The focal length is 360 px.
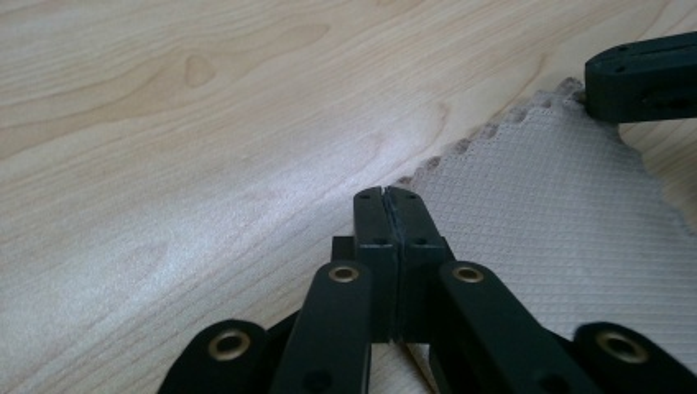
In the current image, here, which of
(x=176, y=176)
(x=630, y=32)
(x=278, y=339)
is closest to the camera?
(x=278, y=339)

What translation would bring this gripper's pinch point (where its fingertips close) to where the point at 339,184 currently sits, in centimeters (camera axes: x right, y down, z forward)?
(-1.3, -1.2, 1.3)

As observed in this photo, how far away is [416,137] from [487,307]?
0.089m

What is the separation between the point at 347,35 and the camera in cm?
15.5

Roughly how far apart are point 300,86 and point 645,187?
137 millimetres

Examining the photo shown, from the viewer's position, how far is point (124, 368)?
3.76 inches

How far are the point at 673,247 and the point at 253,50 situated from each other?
0.555ft

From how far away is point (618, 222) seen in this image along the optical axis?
121 mm

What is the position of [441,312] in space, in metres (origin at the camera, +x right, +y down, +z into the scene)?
(0.018, 0.023, 0.070)

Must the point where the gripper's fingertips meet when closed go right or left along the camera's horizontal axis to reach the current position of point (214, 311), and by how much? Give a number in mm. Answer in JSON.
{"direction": "left", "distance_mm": 49}

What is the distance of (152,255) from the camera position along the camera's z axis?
10.8 centimetres

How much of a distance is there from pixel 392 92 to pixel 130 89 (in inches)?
3.88

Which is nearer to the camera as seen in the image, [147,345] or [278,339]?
[278,339]

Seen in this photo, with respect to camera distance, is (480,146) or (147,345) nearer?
(147,345)

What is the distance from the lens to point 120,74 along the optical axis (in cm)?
13.0

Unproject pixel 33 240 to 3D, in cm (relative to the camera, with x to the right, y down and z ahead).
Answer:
(-9.3, 1.3, 10.4)

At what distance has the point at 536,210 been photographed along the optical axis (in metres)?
0.116

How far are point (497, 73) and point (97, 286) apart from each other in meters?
0.171

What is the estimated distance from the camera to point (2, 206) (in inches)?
4.21

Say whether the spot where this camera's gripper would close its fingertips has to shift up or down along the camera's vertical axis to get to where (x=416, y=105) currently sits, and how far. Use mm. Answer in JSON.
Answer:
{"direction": "up", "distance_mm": 45}

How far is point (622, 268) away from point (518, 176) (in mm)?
42

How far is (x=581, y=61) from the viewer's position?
0.171m

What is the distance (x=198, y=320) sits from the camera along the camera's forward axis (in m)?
0.103

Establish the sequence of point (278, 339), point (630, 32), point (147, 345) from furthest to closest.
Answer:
point (630, 32), point (147, 345), point (278, 339)

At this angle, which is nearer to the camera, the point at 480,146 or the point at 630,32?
the point at 480,146

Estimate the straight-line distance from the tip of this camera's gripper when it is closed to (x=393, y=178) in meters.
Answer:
0.023

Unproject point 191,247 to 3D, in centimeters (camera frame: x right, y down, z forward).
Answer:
(-4.9, 1.5, 11.1)
